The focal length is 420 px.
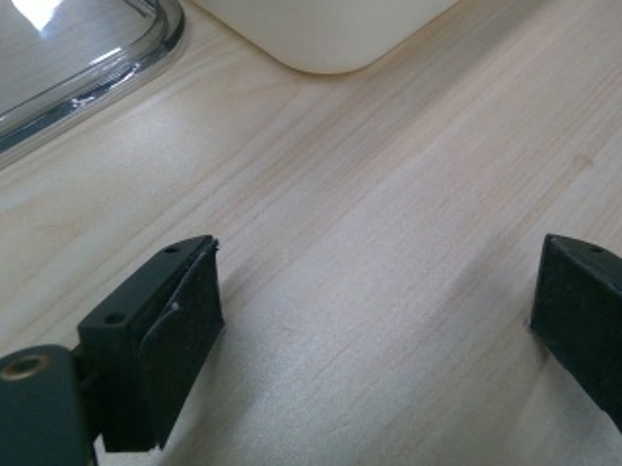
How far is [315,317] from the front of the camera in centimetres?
10.5

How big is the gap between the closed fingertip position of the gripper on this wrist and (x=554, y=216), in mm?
54

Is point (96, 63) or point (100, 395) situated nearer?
point (100, 395)

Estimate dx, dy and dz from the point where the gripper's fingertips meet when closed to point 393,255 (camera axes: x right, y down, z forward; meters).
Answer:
(0.006, -0.002, 0.000)

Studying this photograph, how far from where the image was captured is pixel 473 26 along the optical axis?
6.15 inches

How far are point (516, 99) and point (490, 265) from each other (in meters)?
0.06

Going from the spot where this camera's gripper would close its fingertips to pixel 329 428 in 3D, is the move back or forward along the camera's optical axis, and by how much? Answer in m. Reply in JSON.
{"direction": "back", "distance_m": 0.020}

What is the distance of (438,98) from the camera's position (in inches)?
5.47

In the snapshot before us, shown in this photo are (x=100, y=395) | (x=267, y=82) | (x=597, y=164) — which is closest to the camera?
(x=100, y=395)

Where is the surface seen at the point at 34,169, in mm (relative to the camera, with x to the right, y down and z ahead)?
(-83, -19, 131)

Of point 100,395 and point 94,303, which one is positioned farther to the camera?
point 94,303

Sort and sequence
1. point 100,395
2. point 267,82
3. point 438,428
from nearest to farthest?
point 100,395, point 438,428, point 267,82

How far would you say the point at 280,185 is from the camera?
0.12 metres

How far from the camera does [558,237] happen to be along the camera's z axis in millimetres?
83

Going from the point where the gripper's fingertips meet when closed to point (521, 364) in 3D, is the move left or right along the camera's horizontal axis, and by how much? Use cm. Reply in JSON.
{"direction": "right", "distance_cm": 3.4}

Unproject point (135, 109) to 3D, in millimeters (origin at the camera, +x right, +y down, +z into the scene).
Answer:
(-57, -40, 141)

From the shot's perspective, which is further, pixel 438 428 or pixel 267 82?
pixel 267 82

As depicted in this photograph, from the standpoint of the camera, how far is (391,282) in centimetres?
10.9

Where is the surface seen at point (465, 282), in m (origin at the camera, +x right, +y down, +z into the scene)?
(0.040, 0.013, 0.107)

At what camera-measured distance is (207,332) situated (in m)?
0.09

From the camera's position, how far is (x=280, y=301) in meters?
0.11

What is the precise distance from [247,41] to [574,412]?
0.15 metres

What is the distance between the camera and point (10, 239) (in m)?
0.12

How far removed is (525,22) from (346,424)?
15.7 centimetres

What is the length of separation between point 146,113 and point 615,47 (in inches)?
6.61
